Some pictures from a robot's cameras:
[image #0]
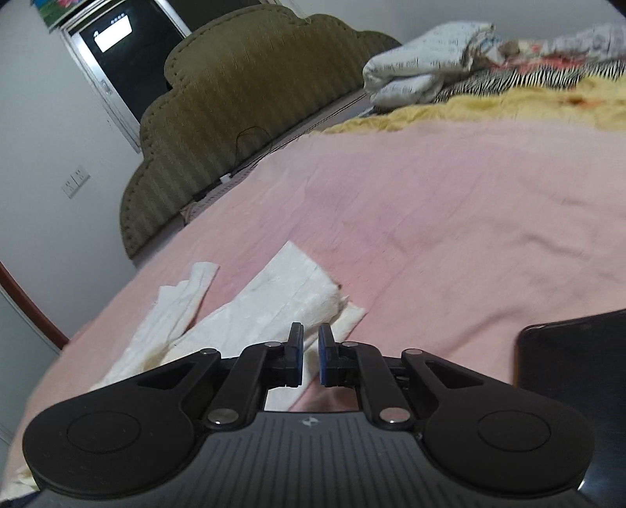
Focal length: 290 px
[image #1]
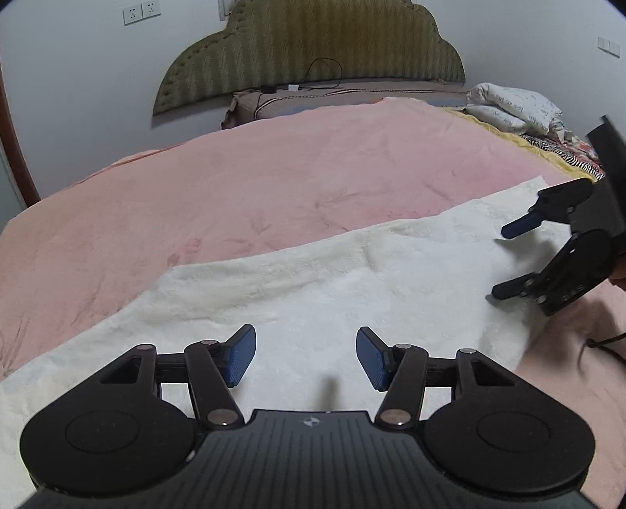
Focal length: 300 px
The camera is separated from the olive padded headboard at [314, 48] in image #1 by 1.244 metres.
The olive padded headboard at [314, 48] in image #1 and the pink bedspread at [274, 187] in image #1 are 1.285 metres apart.
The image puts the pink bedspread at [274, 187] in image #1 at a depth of 0.402 metres.
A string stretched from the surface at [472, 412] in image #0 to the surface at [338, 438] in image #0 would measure 0.031 metres.
